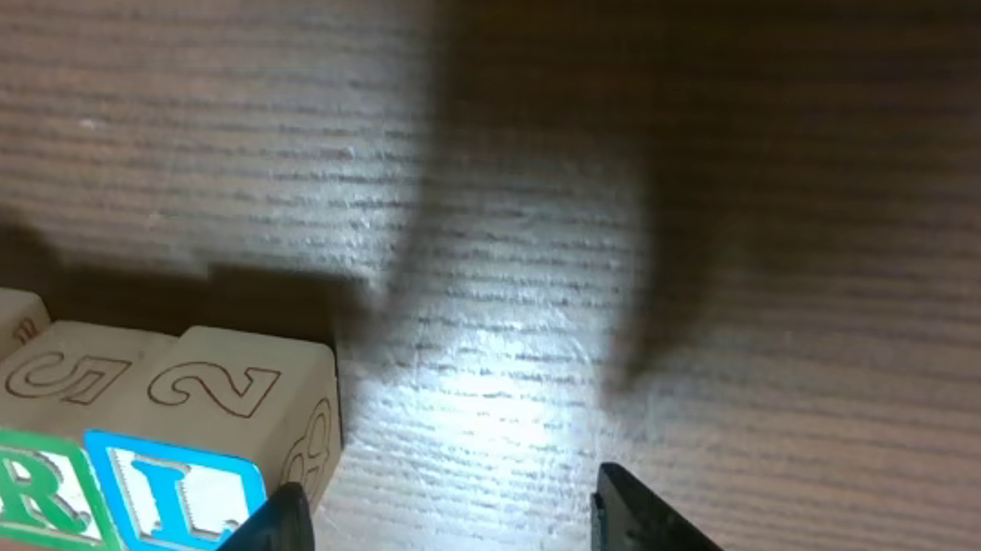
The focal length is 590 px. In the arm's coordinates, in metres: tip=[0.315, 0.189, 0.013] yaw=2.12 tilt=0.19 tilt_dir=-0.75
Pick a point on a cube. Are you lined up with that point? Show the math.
Cube: at (13, 420)
Going straight down, the gripper lands at: (457, 428)
Offset right in the image ≈ -0.068 m
Offset up in the image ≈ 0.015 m
Image right, in the arm's axes = (cos(yaw), sin(yaw)) = (cos(2.12), sin(2.12)) = (-0.522, 0.853)
Image up, in the arm's axes = (-sin(yaw), cos(yaw)) = (-0.853, -0.522)
Move = offset right × image right + offset up × image up = -0.068 × (-0.522, 0.853) + 0.015 × (-0.853, -0.522) = (0.023, -0.066) m
Target = tip + move = (0.315, 0.189) + (0.023, -0.066) = (0.338, 0.123) m
Length of the move = √(0.023² + (-0.066)²) = 0.070 m
Lined up (within 0.02 m)? 0.070 ≥ 0.02, so no
